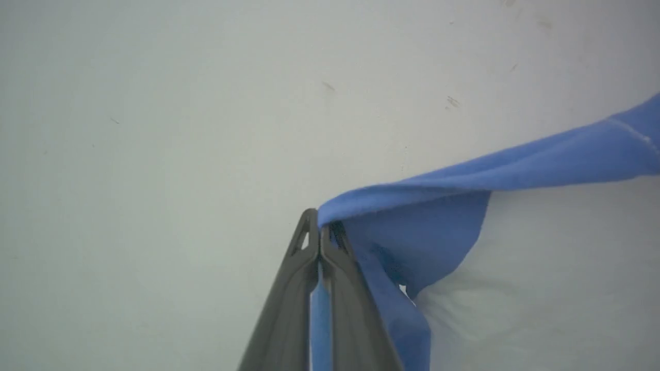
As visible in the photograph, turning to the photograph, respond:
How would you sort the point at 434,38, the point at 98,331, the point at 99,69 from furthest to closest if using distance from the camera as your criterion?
the point at 98,331 > the point at 99,69 > the point at 434,38

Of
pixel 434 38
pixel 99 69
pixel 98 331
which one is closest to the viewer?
pixel 434 38

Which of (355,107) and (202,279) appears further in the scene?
(202,279)

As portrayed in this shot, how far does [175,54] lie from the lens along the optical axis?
0.23 metres

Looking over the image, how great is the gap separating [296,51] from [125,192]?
0.656 feet

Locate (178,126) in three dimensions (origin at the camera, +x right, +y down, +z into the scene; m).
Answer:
(-0.135, -0.047, 0.227)

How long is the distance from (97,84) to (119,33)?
56 millimetres

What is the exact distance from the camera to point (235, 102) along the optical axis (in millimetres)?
223

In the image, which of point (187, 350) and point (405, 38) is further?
point (187, 350)

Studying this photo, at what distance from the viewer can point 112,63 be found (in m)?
0.24

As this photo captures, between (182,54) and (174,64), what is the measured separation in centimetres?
1.2

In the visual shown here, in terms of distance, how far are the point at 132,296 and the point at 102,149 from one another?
18.0 centimetres

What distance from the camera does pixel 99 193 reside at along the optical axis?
0.764 feet

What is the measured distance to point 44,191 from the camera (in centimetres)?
24.2

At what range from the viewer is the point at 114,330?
1.075ft

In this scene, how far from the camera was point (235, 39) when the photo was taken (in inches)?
8.94

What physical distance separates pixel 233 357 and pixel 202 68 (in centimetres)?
36.9

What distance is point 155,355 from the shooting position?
1.139 feet

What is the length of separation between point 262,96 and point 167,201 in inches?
4.84

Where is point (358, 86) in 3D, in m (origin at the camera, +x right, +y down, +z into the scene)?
(0.025, -0.077, 0.211)

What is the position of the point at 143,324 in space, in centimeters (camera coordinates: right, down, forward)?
(-24.1, 19.0, 32.3)

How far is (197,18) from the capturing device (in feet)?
0.77
